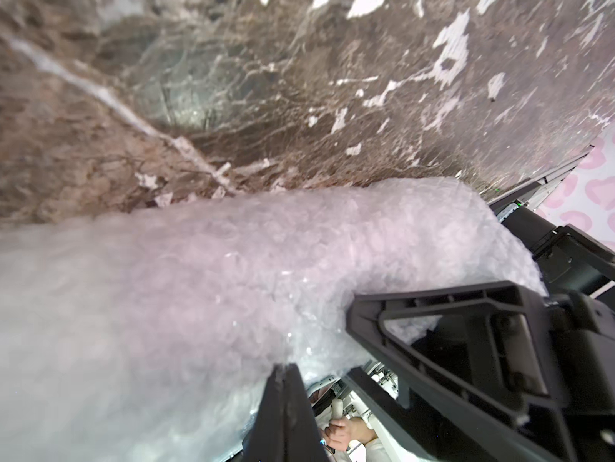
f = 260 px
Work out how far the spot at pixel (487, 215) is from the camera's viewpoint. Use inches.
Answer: 6.6 inches
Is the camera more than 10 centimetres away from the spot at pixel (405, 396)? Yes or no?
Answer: yes
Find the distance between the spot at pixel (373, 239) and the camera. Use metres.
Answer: 0.121 metres
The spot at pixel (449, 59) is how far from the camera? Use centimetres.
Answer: 13.9 centimetres
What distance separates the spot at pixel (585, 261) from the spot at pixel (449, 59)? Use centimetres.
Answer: 34.8 centimetres
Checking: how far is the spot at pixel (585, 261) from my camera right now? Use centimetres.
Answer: 34.2 centimetres
